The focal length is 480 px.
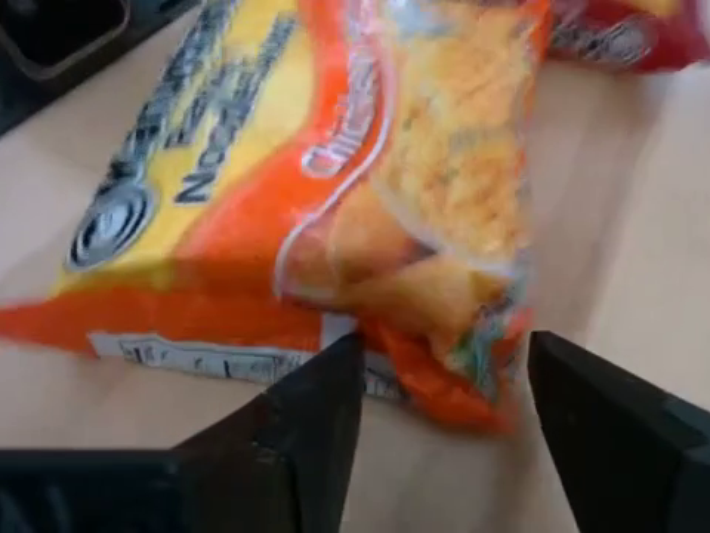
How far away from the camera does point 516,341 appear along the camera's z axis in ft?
0.330

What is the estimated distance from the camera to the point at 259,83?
12.8 cm

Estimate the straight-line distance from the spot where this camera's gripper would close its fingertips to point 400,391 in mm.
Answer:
14

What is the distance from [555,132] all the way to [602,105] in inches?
1.05

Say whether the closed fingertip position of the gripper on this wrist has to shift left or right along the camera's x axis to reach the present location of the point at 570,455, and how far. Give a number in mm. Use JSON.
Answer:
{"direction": "right", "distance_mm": 18}

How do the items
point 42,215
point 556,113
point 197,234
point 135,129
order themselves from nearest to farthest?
point 197,234, point 135,129, point 42,215, point 556,113

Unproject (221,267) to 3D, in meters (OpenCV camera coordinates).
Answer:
(-0.026, 0.000, 0.097)

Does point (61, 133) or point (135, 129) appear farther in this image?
point (61, 133)

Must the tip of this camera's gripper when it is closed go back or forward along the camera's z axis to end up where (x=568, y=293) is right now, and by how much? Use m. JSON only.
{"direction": "forward", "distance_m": 0.022}

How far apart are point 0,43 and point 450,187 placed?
140 mm

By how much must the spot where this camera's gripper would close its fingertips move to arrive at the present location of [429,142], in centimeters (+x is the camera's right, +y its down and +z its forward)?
(-0.2, -5.0, 1.1)

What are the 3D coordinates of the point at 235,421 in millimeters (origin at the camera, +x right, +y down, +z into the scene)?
(-16, 21, 67)

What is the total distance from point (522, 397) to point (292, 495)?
0.241ft

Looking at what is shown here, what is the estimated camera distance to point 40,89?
0.541 ft

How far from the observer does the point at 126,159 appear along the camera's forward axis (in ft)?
0.390

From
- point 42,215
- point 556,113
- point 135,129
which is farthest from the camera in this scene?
point 556,113

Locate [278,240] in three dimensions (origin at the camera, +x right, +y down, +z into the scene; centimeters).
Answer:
(-1.5, -0.5, 9.8)

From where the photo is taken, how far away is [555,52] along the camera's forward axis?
0.178 m

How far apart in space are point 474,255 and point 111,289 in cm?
7.5

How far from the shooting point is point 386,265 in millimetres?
96

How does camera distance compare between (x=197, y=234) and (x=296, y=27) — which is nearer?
(x=197, y=234)

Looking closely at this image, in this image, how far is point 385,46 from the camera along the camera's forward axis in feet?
0.458

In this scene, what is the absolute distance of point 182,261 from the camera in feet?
0.317

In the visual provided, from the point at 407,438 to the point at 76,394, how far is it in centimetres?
7.9

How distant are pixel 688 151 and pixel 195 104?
162 millimetres

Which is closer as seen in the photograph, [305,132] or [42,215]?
[305,132]

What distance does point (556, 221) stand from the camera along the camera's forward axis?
14.3 centimetres
